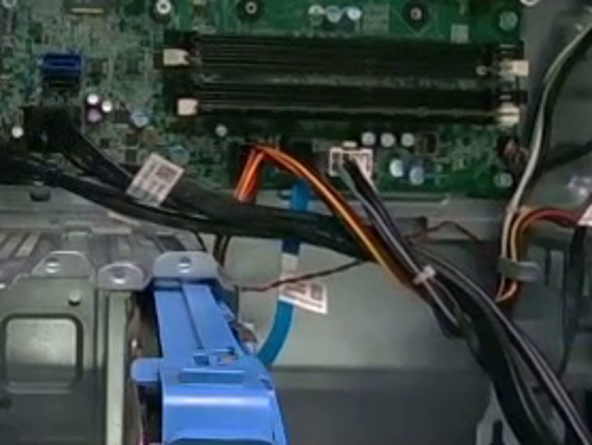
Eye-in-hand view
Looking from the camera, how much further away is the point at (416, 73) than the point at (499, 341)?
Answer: 2.2 in more distance.
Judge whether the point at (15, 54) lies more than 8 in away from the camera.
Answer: Yes.
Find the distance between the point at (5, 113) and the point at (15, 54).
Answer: About 1.0 in, straight-line.
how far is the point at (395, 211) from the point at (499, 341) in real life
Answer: That's roughly 3.6 in.
